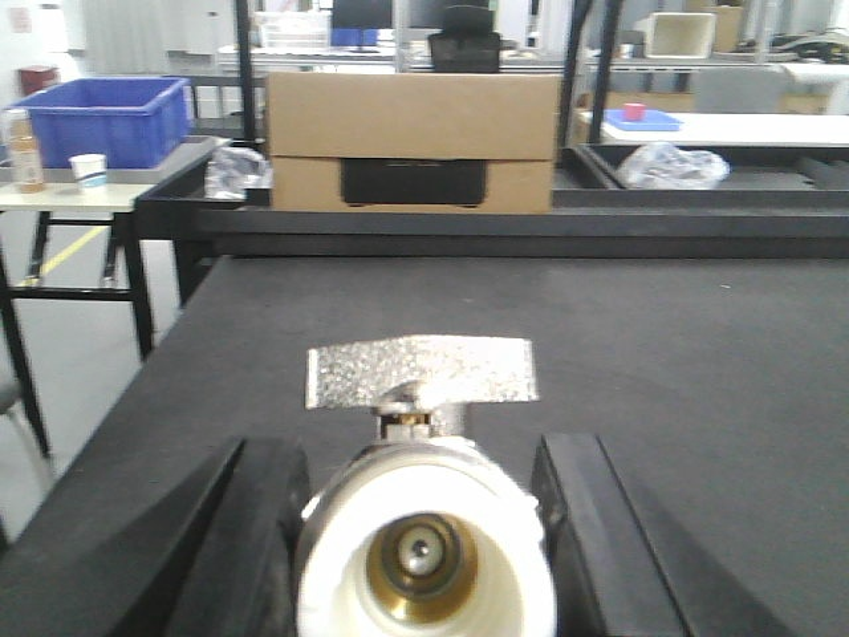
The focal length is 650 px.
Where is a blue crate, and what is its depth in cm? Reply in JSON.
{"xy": [100, 116], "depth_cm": 147.5}
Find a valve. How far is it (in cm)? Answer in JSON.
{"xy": [425, 564], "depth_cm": 10.6}
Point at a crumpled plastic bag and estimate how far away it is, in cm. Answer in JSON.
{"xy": [670, 165], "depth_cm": 164.9}
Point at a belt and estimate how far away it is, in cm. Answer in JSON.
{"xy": [690, 345], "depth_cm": 80.9}
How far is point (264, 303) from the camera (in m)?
0.920
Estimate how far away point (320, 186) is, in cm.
103.3
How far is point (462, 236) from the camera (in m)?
1.048
